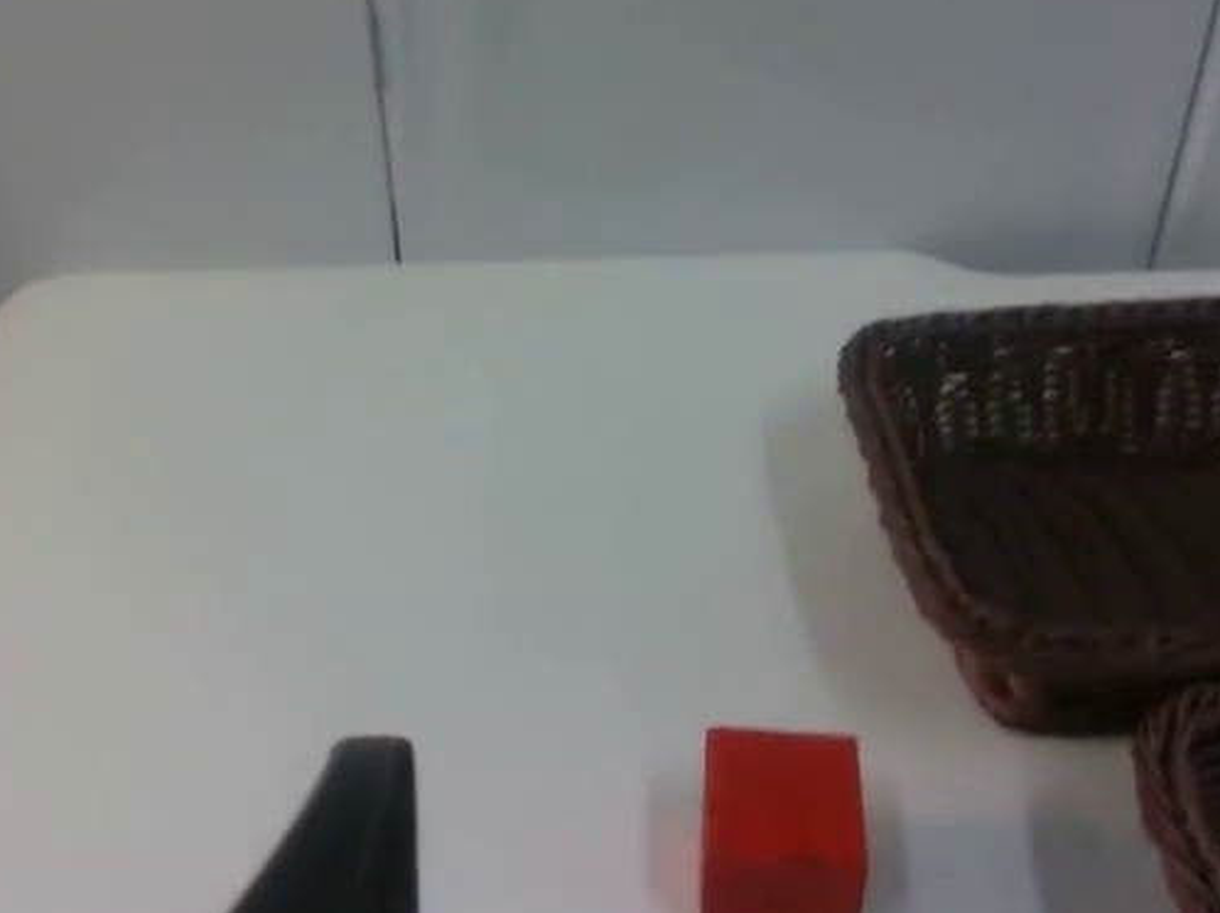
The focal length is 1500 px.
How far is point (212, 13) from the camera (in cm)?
72.8
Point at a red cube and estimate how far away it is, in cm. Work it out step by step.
Location: (781, 835)
Edge pixels: (700, 836), (867, 844)
Size in pixels = √((867 - 700)² + (844 - 836)²) = 167 px
Actual size ≈ 4.9 cm
Depth = focal length × actual size / size in pixels = 1500 × 4.9 / 167 = 44.0 cm
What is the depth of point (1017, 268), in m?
0.80
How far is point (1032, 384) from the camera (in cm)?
62.7
